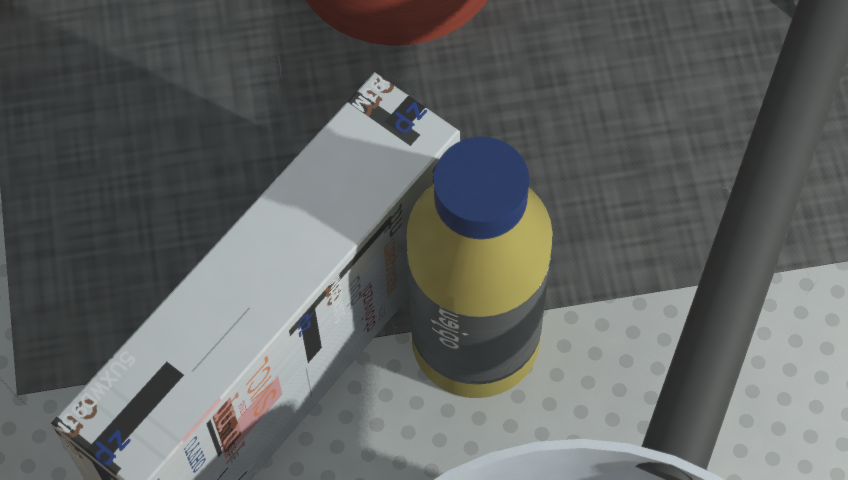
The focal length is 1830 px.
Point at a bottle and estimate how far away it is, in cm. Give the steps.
Pixel: (478, 270)
Endpoints: (408, 267), (548, 267)
Size in the image = 548 - 408 = 140 px
Actual size ~ 4.7 cm
Distance from the camera = focal length * actual size / size in the image = 1830 * 4.7 / 140 = 61.4 cm
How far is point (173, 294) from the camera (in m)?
0.61
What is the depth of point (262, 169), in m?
0.73
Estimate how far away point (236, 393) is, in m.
0.60
